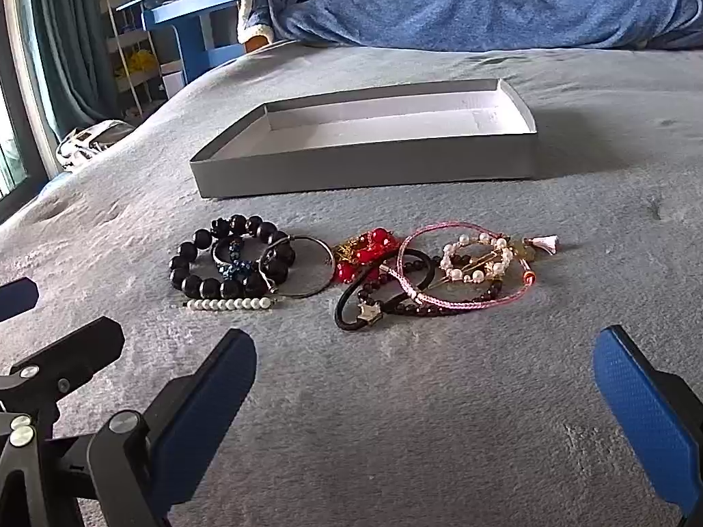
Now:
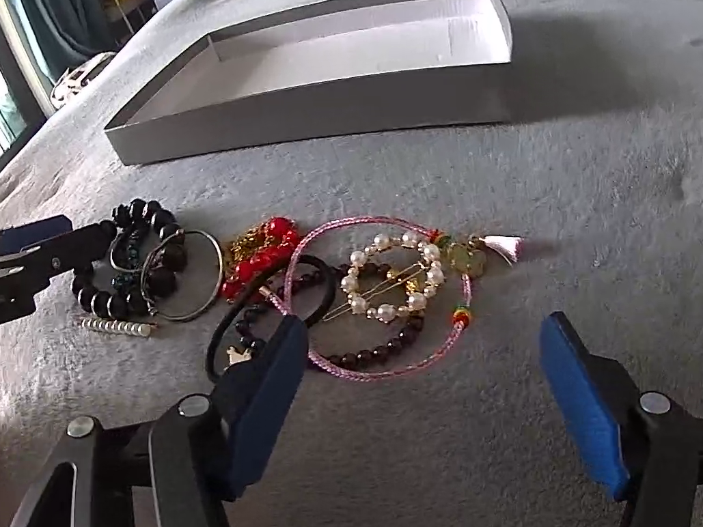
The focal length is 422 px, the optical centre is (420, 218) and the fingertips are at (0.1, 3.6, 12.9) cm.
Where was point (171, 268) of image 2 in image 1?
[283, 262]
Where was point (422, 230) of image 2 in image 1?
[491, 233]
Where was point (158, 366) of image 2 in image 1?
[283, 326]
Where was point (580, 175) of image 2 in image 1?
[588, 207]
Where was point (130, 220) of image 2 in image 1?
[229, 231]
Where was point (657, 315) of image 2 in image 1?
[653, 275]
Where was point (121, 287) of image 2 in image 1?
[236, 274]
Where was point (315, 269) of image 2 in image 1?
[416, 258]
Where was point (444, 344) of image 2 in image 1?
[519, 292]
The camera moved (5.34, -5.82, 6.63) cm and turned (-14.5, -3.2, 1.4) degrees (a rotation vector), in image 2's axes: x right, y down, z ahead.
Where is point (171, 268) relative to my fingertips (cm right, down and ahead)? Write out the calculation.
Same point in image 1: (283, 262)
Lens distortion: too large to triangulate
Estimated depth ~ 18.1 cm
Right of the camera ~ -12.3 cm
Down from the camera ~ 2.5 cm
From the fingertips = (right, down, depth) - fingertips = (-12.3, 2.5, 18.1) - (0.1, 3.6, 12.9) = (-12.4, -1.1, 5.2) cm
Would the fingertips close on that exact spot? no
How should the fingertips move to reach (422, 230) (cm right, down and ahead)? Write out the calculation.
Same point in image 1: (491, 233)
Lens distortion: small
With the camera's turn undone = (491, 233) rotated by (14.5, 3.2, -1.4) degrees = (517, 122)
Parallax in y = 122 - 230 = -108 px
Pixels from centre = 122 - 218 = -96 px
Depth = (focal length * move down - pixels from centre * move ahead) / parallax = (422 * (-5.82) - (-96) * 6.63) / (-108) = (-2456.04 - (-636.48)) / (-108) = -1819.56 / (-108) = 16.8 cm
Right of the camera = (x - centre x) * depth / focal length = (422 - 420) * 16.8 / 422 = 0.1 cm
Down from the camera = (y - centre y) * depth / focal length = (230 - 218) * 16.8 / 422 = 0.5 cm
From the fingertips = (right, down, depth) - fingertips = (0.1, 0.5, 16.8) - (0.1, 3.6, 12.9) = (0.0, -3.1, 3.9) cm
Would the fingertips close on that exact spot? no
